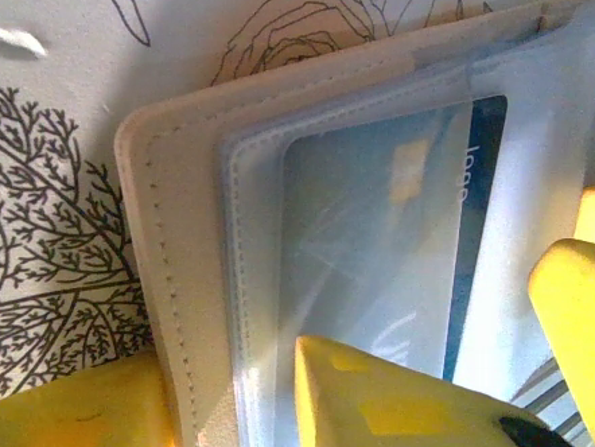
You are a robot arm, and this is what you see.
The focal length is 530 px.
The lateral and vertical move bringing the gripper in line with the blue credit card near (490, 112) is 54 mm to the right and 36 mm up.
The blue credit card near (490, 112) lies ahead of the gripper tips, along the gripper axis, by 34 mm.
